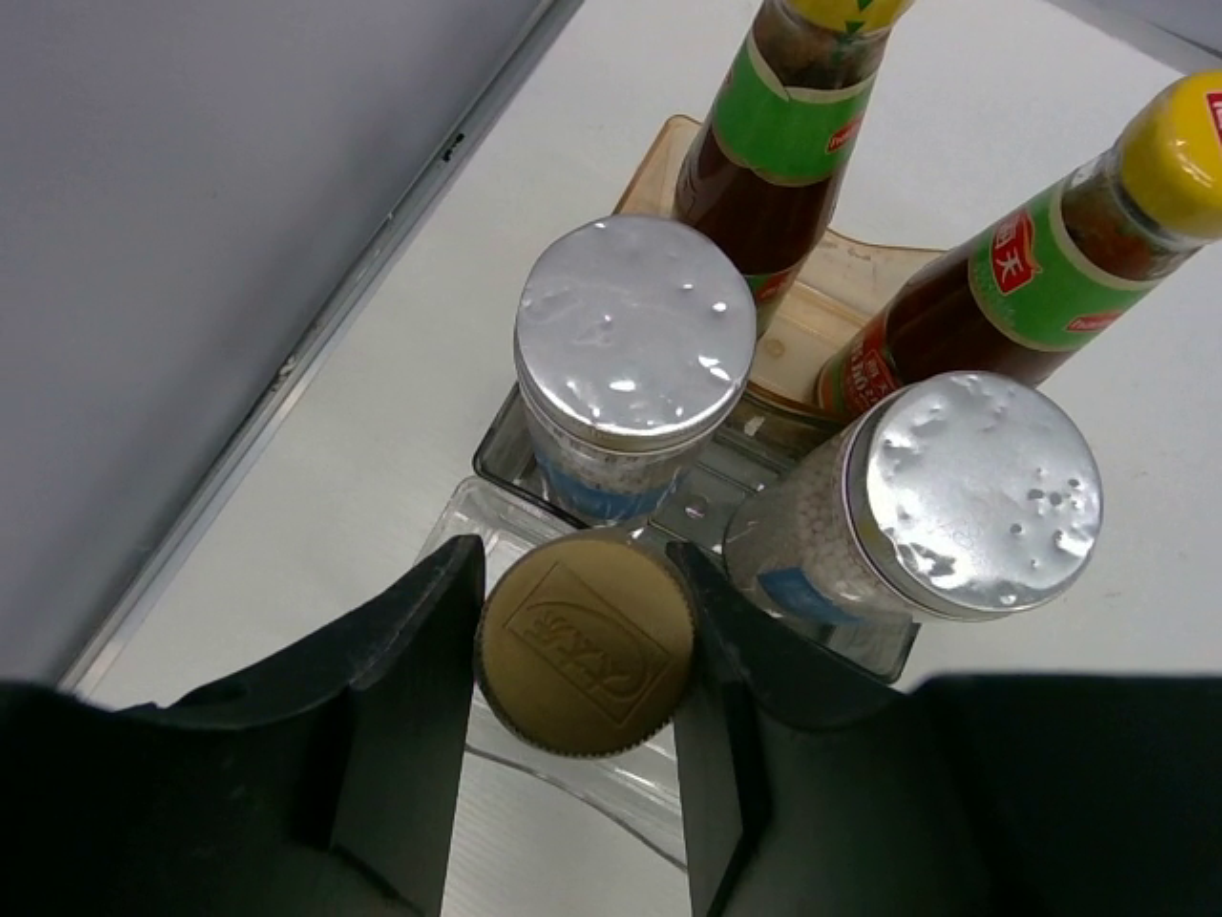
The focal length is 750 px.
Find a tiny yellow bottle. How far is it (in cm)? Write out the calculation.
Pixel: (583, 652)
Edges: (585, 532), (585, 757)
Size in the image = 757 - 532 = 225 px
Physical size ≈ 3.2 cm
Distance = focal length × physical size / size in the image = 750 × 3.2 / 225 = 10.7 cm
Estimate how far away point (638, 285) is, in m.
0.175
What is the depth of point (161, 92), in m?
0.237
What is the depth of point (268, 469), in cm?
31.8
